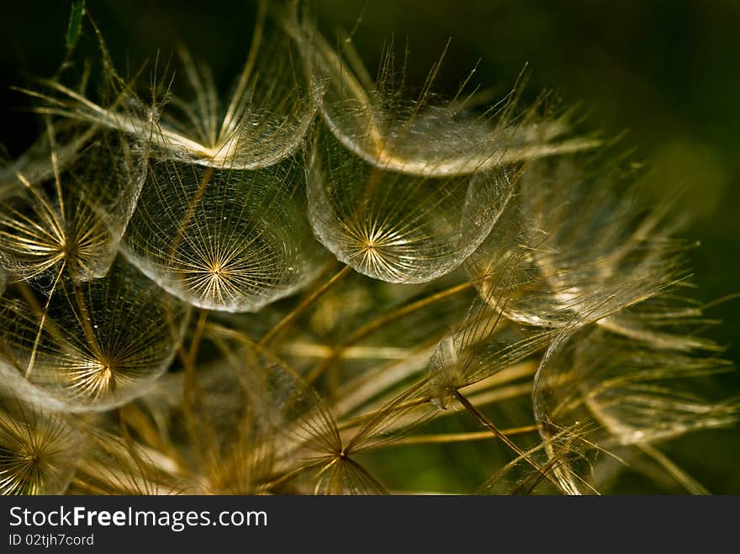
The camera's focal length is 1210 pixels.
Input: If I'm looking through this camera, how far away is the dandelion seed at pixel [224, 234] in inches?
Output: 5.2 inches.
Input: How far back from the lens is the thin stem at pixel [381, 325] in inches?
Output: 6.0 inches.
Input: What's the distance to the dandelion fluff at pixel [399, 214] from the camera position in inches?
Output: 5.5 inches.
